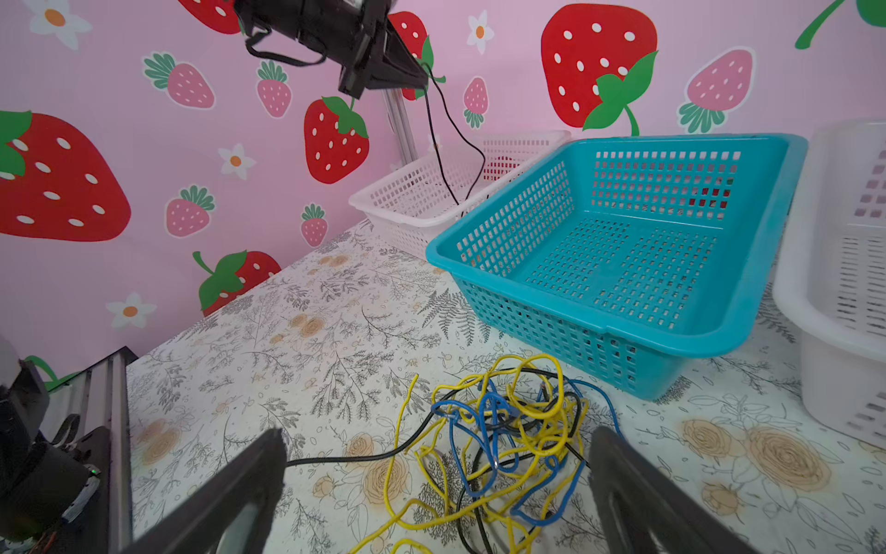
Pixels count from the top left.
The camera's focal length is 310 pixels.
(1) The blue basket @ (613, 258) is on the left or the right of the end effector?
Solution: To center on the blue basket @ (613, 258), the arm must translate right.
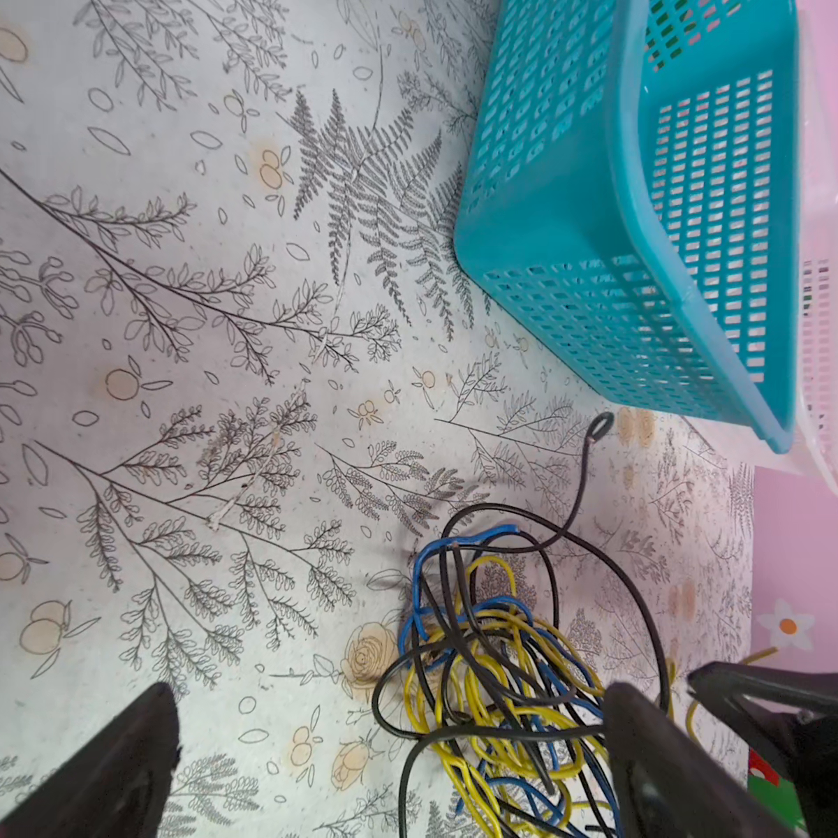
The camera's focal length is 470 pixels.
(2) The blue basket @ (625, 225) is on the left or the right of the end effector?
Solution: To center on the blue basket @ (625, 225), the arm must translate right.
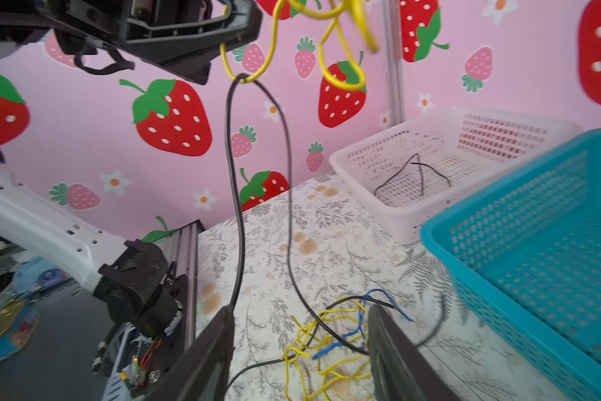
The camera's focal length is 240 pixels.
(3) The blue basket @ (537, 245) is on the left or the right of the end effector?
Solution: To center on the blue basket @ (537, 245), the arm must translate right.
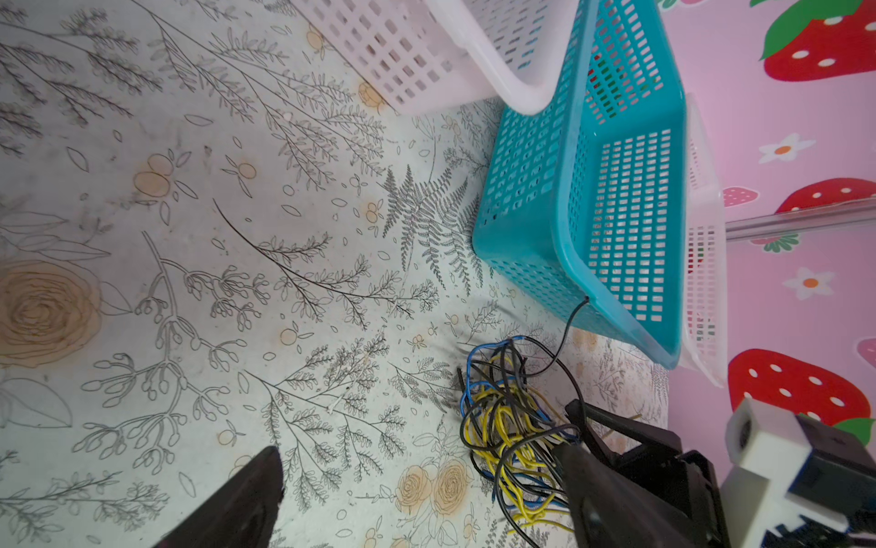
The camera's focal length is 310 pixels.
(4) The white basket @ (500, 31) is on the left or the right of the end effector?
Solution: To center on the white basket @ (500, 31), the arm must translate right.
